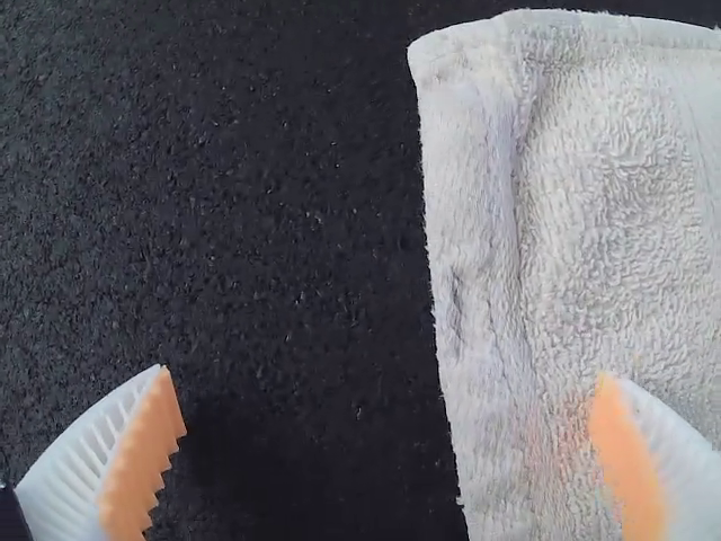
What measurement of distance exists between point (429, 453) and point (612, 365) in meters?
0.039

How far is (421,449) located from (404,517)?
1.4 cm

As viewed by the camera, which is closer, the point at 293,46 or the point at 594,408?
the point at 594,408

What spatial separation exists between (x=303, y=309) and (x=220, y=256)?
0.020 metres

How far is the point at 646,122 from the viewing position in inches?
4.93

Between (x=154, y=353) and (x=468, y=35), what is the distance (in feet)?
0.310

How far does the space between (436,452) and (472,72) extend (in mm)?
78

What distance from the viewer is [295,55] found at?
131 mm

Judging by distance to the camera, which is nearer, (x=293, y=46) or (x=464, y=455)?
(x=464, y=455)

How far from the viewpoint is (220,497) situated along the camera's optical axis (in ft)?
0.356

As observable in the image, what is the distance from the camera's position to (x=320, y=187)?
12.3 cm

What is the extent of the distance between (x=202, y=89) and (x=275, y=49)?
0.019 m

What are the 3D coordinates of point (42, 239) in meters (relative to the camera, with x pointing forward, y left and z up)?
(0.121, 0.079, 0.010)

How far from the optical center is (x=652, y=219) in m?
0.120

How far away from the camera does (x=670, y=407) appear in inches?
4.36

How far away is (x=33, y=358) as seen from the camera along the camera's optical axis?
11.4 centimetres

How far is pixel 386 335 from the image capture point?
116mm

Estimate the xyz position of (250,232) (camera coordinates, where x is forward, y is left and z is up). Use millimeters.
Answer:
(121, 27, 10)

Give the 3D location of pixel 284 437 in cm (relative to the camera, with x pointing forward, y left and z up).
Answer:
(11.2, 1.9, -2.9)

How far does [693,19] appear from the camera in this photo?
0.446ft
